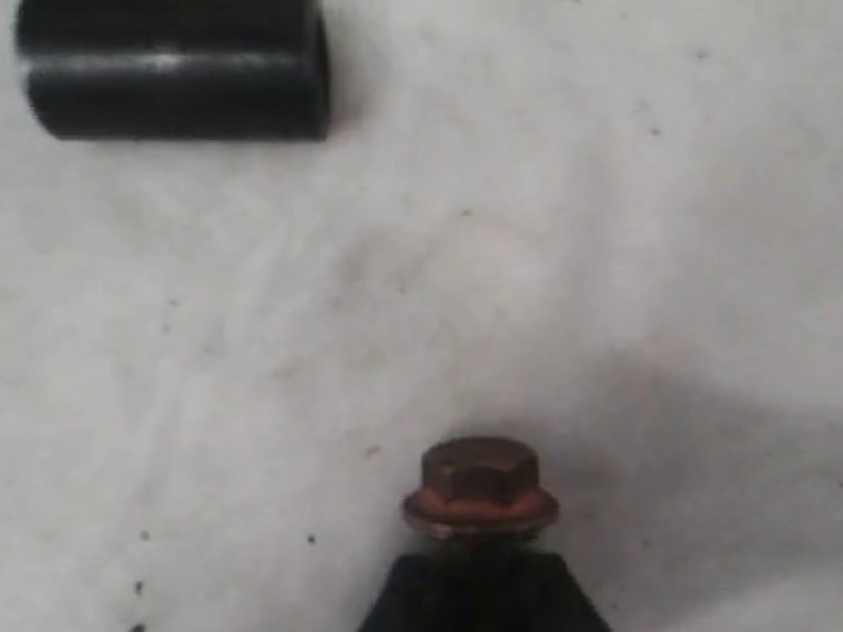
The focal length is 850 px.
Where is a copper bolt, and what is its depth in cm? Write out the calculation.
Pixel: (479, 491)
Edge pixels: (416, 490), (538, 485)
Apparent size = √((538 − 416)² + (490 − 485)²) = 122 px
Real size ≈ 1.6 cm
Distance from the camera = focal length × real size ÷ apparent size = 850 × 1.6 ÷ 122 = 11.1 cm
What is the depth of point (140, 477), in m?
0.12
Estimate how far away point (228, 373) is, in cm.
12.0
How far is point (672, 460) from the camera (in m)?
0.13
